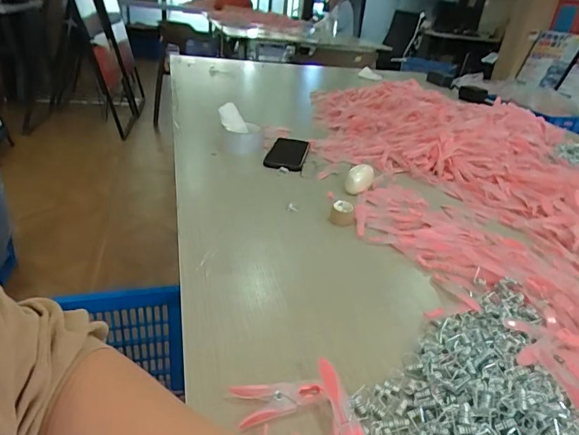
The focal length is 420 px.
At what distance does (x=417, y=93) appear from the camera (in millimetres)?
1210

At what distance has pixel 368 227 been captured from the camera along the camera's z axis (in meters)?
0.60

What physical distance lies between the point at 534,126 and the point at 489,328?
2.496ft

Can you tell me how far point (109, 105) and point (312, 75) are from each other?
92.3 centimetres

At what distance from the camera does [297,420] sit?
336 millimetres

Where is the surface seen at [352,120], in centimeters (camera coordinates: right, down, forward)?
(14.6, -22.5, 98.1)

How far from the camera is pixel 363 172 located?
706mm

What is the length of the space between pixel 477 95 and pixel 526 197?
95.2 centimetres

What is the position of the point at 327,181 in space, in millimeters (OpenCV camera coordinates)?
(65, -61, 724)

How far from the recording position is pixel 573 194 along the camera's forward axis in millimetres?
688

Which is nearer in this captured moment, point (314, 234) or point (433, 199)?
point (314, 234)

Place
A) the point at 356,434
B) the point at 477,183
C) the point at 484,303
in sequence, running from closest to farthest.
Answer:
1. the point at 356,434
2. the point at 484,303
3. the point at 477,183

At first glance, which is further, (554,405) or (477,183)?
(477,183)

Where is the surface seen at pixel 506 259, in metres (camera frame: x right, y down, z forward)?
(0.275, 0.053, 0.537)

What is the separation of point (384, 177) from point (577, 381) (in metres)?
0.48

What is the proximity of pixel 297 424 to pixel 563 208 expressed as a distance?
1.936 feet

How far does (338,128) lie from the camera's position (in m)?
0.98

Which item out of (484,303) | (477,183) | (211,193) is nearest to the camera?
(484,303)

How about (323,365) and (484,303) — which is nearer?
(323,365)

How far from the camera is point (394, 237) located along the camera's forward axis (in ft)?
1.89

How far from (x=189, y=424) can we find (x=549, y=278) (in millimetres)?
441

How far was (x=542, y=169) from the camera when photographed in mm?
790

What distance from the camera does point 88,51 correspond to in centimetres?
181.6
